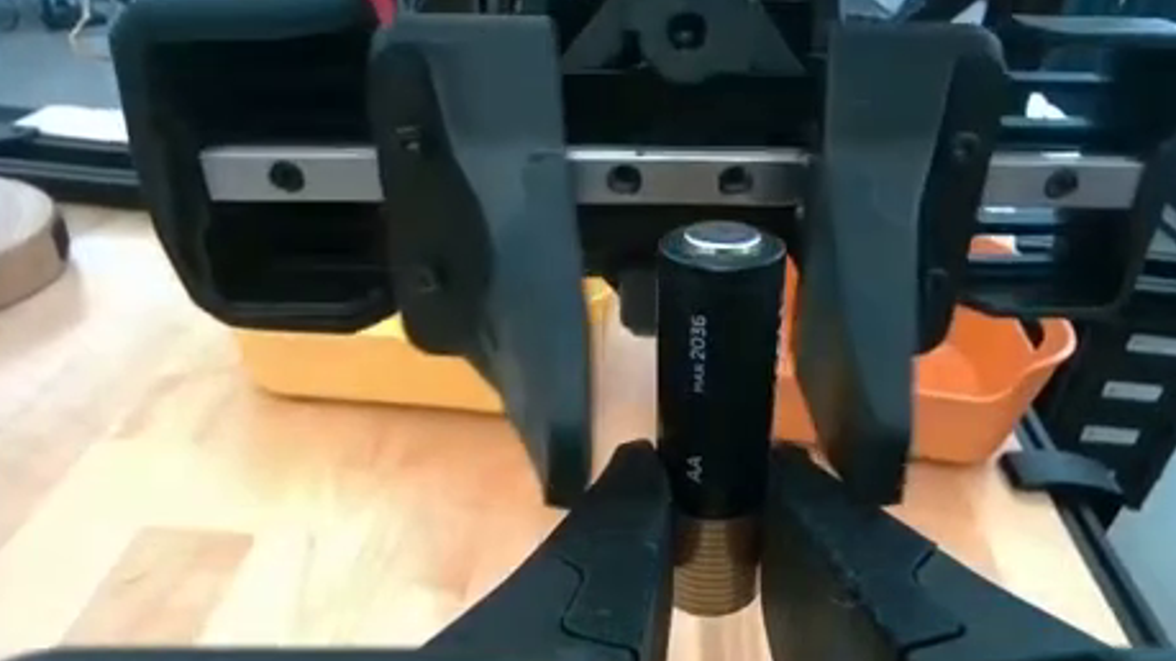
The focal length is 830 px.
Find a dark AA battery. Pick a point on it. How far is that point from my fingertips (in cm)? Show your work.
Where the fingertips would meet: at (727, 484), depth ≈ 11.0 cm
Dark AA battery: at (718, 357), depth ≈ 9.4 cm
Ahead = object depth − fingertip depth = 9.4 − 11.0 = -1.6 cm
Right of the fingertips ≈ -0.2 cm
Down from the fingertips ≈ -1.7 cm
Total distance = √(ahead² + right² + down²) = √((-1.6)² + (-0.2)² + (-1.7)²) = 2.3 cm
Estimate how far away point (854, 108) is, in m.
0.131
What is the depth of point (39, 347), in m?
0.444
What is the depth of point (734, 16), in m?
0.152
